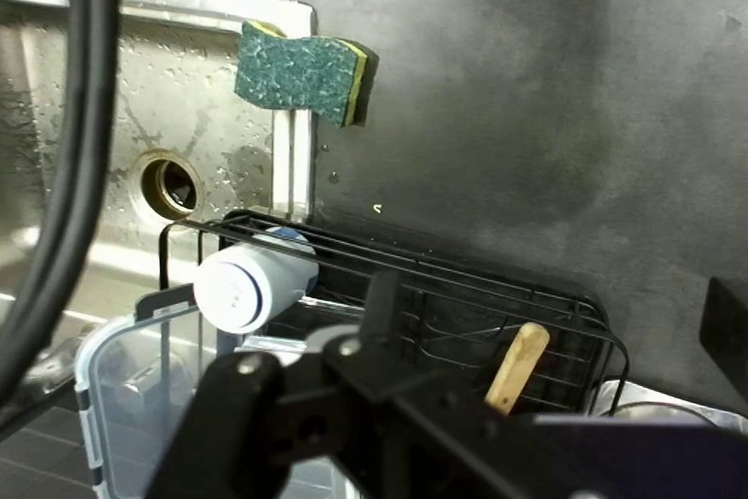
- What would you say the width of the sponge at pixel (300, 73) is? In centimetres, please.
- It measures about 6.4 cm.
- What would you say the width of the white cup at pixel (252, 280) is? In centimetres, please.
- It measures about 8.2 cm.
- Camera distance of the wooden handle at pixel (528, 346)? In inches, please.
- The camera is 19.3 in from the wooden handle at pixel (528, 346).
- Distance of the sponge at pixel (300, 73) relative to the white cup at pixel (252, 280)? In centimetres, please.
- The distance is about 18.9 cm.
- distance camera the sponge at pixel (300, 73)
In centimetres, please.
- Maybe 50.0 cm.
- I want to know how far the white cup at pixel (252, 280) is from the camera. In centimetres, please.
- About 44.7 cm from the camera.
